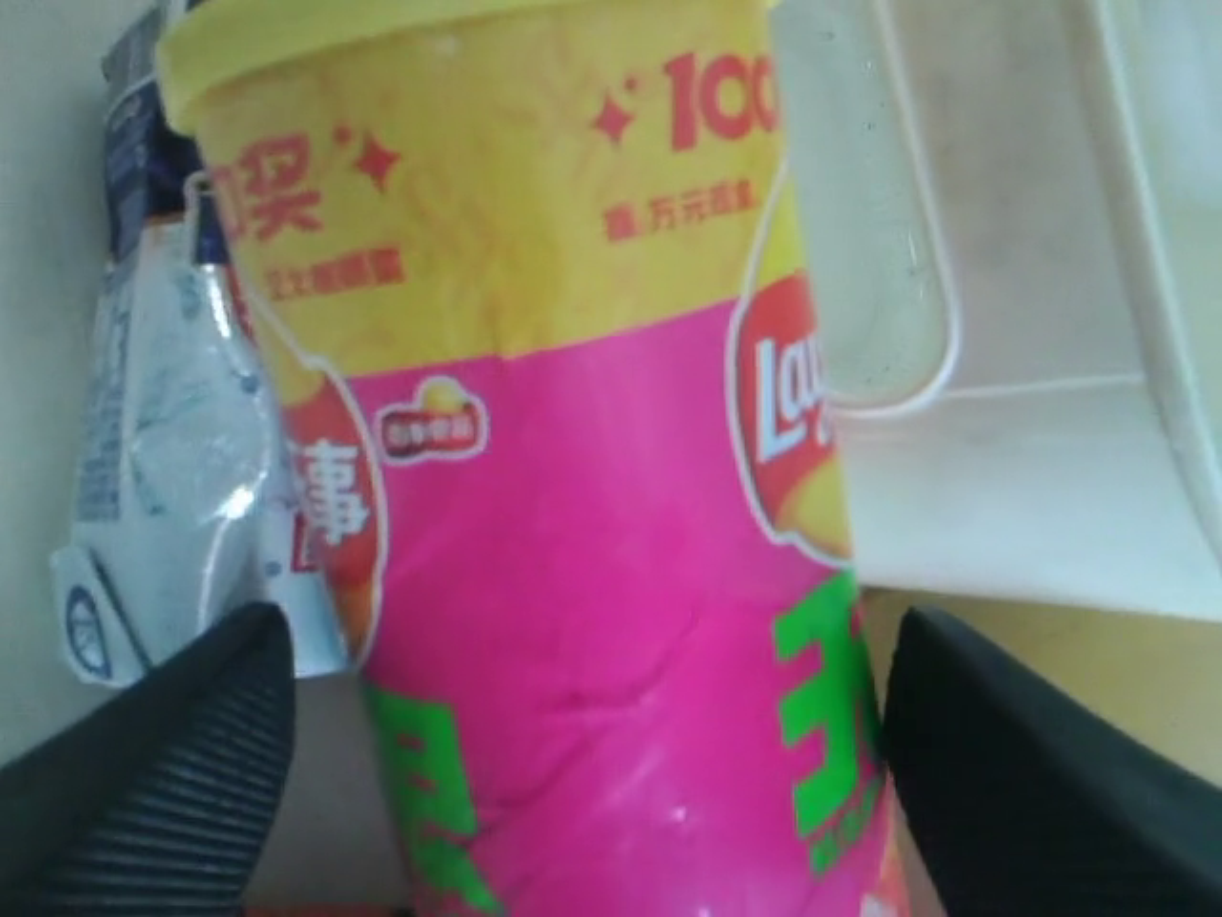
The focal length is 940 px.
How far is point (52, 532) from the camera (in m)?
0.15
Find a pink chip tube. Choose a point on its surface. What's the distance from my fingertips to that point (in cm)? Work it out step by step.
Where the fingertips would meet: at (603, 668), depth ≈ 12.0 cm
Pink chip tube: at (573, 572), depth ≈ 9.3 cm
Ahead = object depth - fingertip depth = 9.3 - 12.0 = -2.7 cm
Right of the fingertips ≈ -0.3 cm
Down from the fingertips ≈ -1.7 cm
Straight-line distance = √(ahead² + right² + down²) = √((-2.7)² + (-0.3)² + (-1.7)²) = 3.2 cm
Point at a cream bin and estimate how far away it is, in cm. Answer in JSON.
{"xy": [1012, 384], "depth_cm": 12.0}
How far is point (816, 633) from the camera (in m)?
0.11
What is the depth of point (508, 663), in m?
0.10
